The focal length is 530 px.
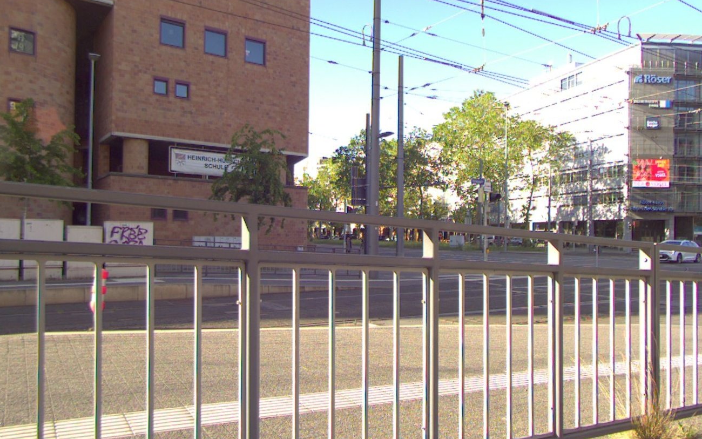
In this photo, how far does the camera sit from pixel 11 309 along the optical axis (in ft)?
29.1

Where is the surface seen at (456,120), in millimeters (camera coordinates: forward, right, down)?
(73286, 14264, -13009)

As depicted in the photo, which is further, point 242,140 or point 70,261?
point 242,140

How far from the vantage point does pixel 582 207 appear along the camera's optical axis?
244 ft

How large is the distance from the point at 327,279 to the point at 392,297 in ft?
9.13

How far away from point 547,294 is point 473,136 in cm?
6007

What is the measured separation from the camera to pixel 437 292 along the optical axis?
1254cm

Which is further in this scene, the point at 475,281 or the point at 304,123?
the point at 304,123

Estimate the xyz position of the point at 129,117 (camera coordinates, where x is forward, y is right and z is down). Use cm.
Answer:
(2800, -1186, -521)

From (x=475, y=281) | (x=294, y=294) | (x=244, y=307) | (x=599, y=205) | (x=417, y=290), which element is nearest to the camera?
(x=244, y=307)

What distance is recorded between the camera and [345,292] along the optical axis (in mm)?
12329

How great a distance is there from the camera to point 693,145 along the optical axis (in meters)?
69.7

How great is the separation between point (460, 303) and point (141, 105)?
77.4ft

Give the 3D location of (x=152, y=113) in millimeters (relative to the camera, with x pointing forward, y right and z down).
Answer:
(28724, -10920, -5590)

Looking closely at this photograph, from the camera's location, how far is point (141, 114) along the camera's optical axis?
93.2 feet

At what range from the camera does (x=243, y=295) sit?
11508mm

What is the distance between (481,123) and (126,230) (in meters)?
66.6

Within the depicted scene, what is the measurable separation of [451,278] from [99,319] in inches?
424

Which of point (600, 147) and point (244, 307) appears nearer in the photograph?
point (244, 307)

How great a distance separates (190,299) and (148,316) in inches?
88.1

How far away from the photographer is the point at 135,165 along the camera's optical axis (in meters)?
28.4

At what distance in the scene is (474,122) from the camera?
67.2 meters

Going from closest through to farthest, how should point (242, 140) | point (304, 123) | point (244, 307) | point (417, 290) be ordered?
1. point (244, 307)
2. point (417, 290)
3. point (242, 140)
4. point (304, 123)
